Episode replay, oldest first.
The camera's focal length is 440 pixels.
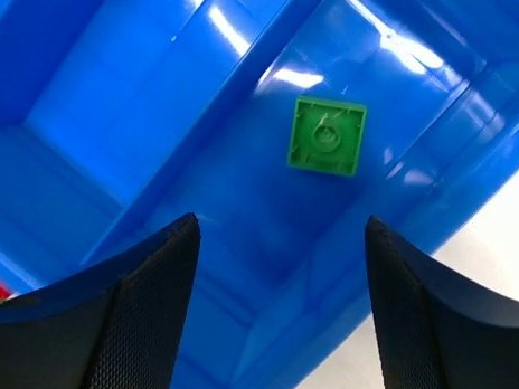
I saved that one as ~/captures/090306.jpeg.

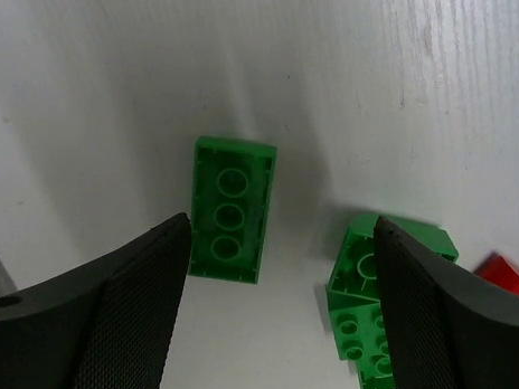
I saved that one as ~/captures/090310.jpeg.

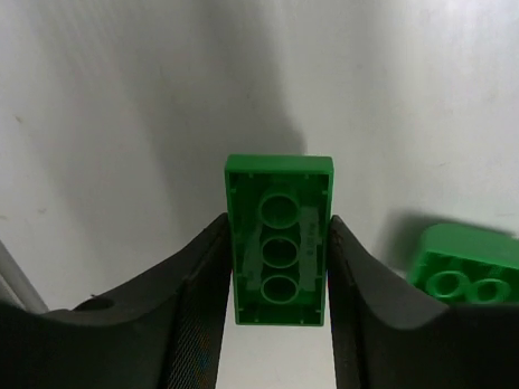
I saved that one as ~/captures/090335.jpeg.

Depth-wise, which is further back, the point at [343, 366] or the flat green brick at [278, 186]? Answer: the flat green brick at [278, 186]
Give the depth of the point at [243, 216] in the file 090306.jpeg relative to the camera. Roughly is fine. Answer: ~23 centimetres
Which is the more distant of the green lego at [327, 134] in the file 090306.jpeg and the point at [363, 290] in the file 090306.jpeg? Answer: the green lego at [327, 134] in the file 090306.jpeg
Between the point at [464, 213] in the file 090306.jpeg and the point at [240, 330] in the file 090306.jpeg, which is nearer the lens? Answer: the point at [464, 213] in the file 090306.jpeg
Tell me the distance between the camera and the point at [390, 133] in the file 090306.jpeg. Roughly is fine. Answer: ~21 centimetres
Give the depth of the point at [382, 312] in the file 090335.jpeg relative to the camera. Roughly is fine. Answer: ~7 centimetres
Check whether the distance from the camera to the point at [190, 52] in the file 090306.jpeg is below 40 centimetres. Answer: yes
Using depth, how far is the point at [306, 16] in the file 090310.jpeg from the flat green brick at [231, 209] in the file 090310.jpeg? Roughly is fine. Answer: ~8 centimetres
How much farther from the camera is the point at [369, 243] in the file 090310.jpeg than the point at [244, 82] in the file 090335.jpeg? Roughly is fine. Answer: 3 centimetres
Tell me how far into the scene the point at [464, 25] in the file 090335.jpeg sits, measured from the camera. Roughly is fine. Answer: ~13 centimetres
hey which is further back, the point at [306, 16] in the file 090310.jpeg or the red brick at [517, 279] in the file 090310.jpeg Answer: the red brick at [517, 279] in the file 090310.jpeg
